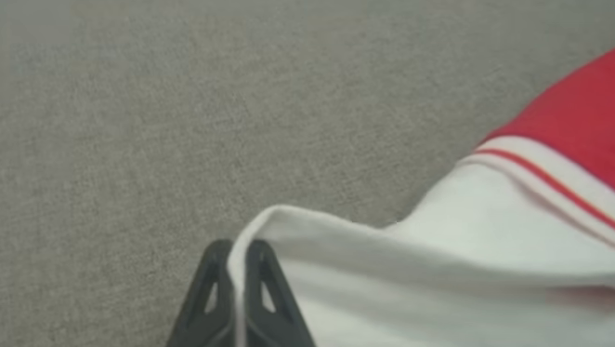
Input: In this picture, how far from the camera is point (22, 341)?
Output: around 11.5 cm
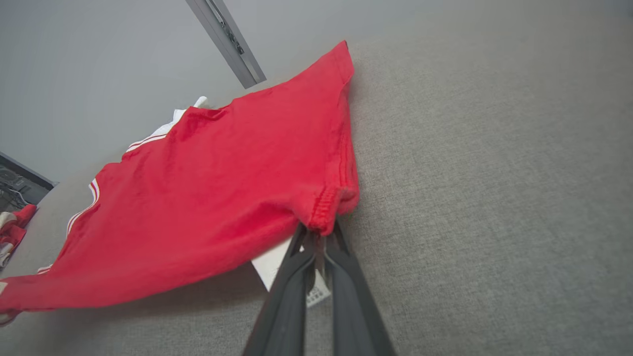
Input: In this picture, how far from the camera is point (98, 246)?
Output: around 25.2 cm
